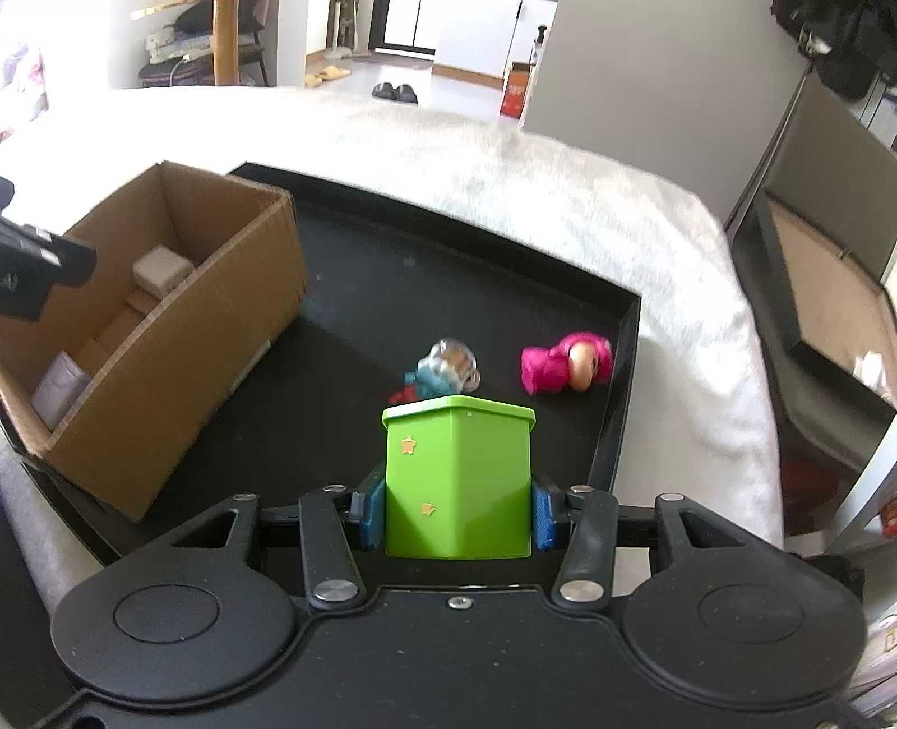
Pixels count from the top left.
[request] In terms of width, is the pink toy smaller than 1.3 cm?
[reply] No
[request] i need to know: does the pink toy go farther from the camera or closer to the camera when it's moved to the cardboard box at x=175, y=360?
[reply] closer
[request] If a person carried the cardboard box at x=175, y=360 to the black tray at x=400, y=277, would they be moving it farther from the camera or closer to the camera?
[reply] farther
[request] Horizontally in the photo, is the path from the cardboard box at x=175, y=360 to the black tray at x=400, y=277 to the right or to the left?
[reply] right
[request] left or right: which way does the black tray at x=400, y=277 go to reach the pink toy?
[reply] right
